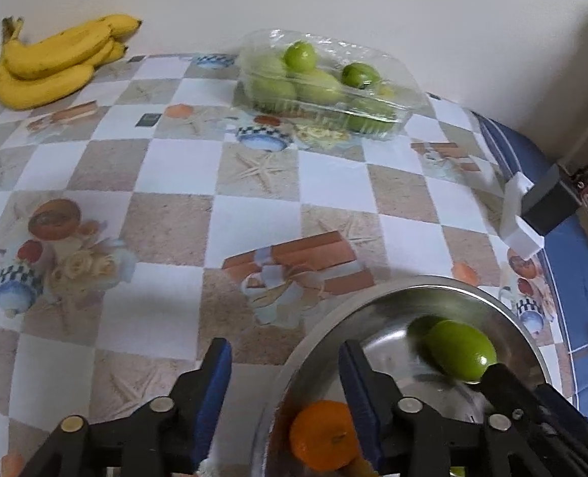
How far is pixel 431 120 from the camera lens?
367 mm

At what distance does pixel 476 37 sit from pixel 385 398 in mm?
490

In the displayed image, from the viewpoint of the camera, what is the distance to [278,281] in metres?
0.204

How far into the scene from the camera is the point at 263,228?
0.223 meters

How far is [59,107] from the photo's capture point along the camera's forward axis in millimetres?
268

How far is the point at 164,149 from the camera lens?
9.76 inches

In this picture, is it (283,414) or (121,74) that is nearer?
(283,414)

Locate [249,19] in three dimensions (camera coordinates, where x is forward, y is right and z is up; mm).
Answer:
(330, -55, 288)

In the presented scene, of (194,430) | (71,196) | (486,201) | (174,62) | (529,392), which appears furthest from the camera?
(174,62)

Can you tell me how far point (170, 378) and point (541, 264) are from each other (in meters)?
0.385

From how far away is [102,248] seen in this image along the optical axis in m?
0.190

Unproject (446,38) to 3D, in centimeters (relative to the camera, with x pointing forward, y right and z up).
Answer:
(33.8, 21.8, 29.0)

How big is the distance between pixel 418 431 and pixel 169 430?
6.0 centimetres

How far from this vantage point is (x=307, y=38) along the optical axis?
0.323 m

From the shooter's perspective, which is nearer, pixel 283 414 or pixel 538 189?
pixel 283 414

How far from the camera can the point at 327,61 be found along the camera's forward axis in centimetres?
33.8

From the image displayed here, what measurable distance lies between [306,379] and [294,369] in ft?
0.047

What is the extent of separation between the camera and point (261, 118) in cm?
29.2

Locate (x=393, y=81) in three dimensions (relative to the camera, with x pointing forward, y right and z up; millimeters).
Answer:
(332, 122, 194)

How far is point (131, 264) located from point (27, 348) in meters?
0.100

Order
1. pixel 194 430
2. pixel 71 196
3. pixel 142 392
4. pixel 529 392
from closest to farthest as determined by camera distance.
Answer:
pixel 194 430 < pixel 529 392 < pixel 142 392 < pixel 71 196

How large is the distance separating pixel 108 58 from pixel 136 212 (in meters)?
0.285
